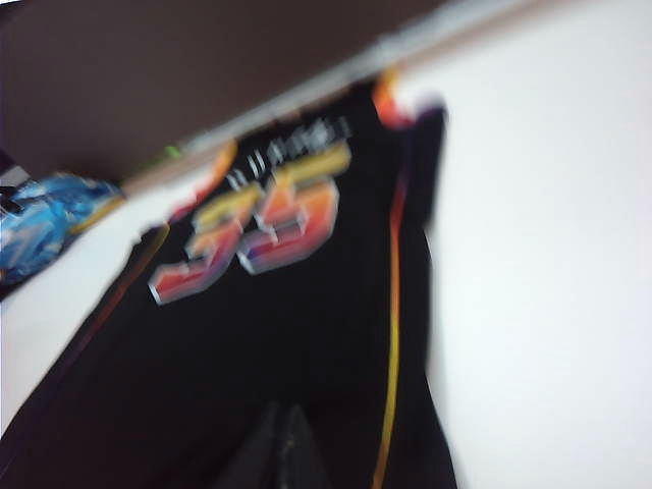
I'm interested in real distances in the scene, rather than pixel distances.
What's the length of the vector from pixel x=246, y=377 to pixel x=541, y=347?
around 0.182 meters
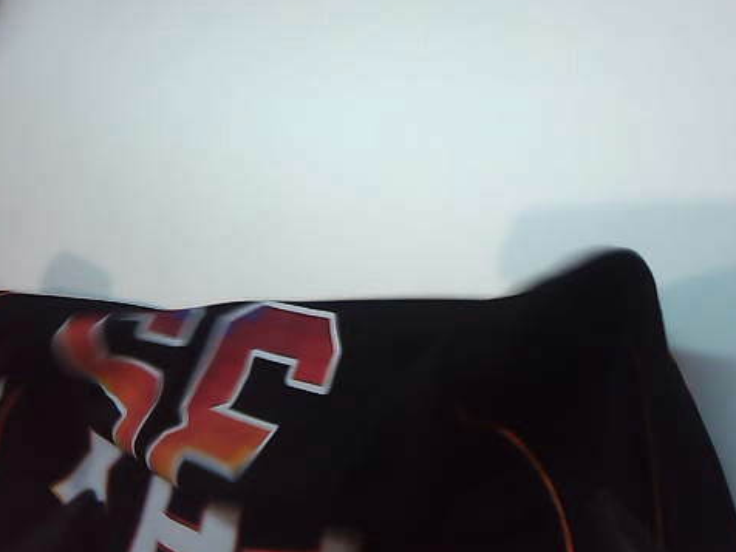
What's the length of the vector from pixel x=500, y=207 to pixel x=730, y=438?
around 0.104 meters
